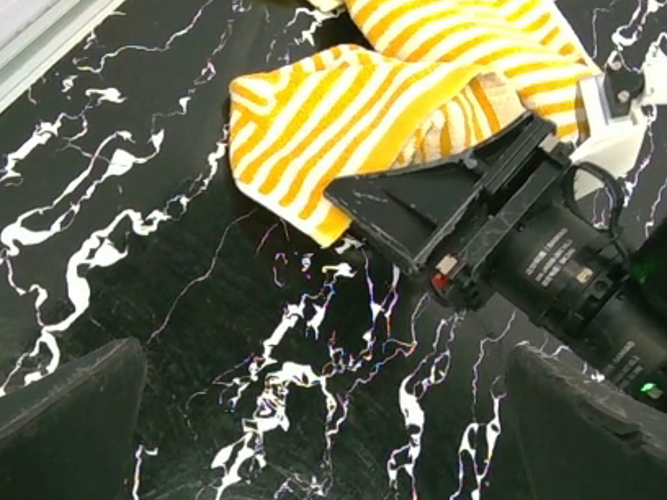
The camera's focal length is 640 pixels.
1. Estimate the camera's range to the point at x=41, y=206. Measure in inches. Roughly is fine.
15 inches
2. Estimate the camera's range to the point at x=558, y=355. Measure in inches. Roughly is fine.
18 inches
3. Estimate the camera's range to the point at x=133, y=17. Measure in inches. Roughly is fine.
17 inches
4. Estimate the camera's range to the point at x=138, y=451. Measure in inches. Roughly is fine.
14 inches
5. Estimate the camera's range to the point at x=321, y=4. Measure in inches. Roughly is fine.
19 inches
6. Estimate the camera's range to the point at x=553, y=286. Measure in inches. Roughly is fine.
12 inches
